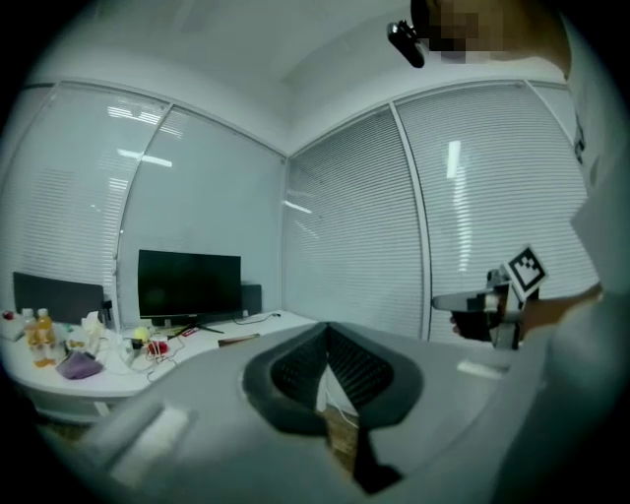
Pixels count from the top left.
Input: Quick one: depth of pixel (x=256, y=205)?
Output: 50.3 inches
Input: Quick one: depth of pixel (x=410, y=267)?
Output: 28.2 inches
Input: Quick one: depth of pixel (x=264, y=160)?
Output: 52.8 inches
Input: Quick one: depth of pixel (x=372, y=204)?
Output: 33.7 inches
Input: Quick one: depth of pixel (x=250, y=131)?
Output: 47.0 inches
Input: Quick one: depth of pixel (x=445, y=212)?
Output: 24.7 inches
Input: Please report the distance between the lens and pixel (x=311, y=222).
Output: 44.5 inches
